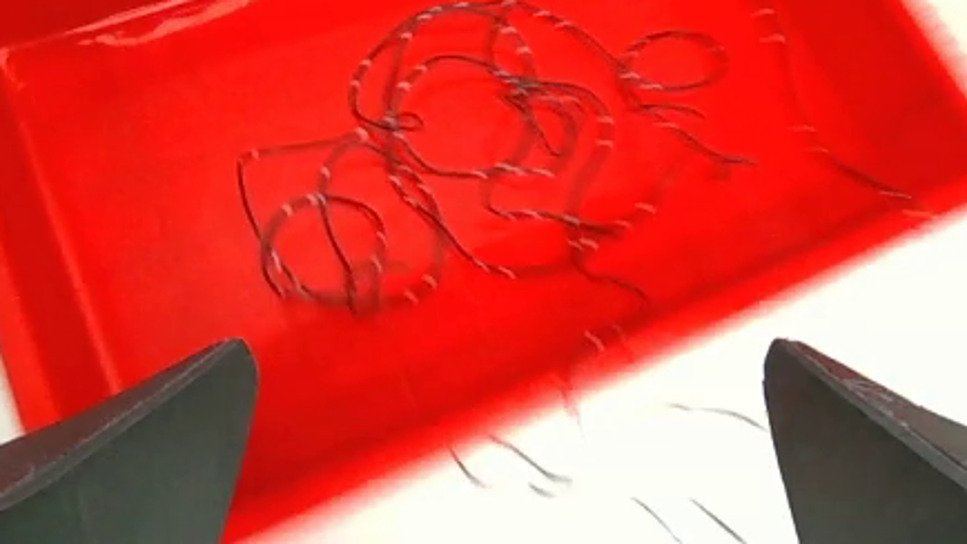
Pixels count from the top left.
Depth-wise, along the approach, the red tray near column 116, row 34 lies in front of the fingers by 0.29 m.
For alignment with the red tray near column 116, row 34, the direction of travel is left.
